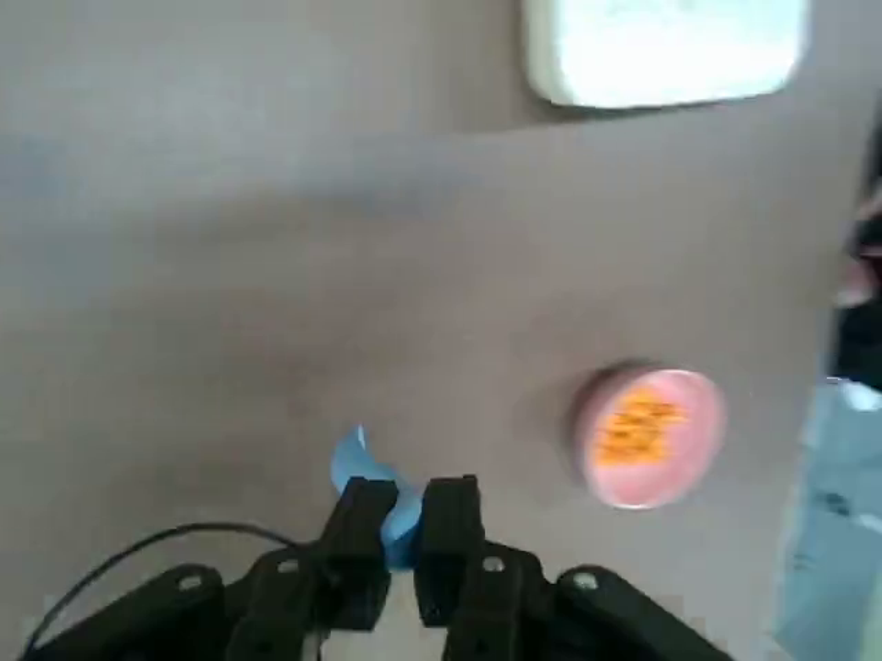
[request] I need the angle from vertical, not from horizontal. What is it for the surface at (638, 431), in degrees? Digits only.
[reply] 78
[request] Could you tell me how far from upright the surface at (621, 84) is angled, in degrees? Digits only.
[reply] 87
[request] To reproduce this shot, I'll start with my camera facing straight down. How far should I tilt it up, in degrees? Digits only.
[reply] 28
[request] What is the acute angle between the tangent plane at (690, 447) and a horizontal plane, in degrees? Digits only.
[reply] 72
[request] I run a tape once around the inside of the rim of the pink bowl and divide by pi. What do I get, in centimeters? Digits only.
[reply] 12.4
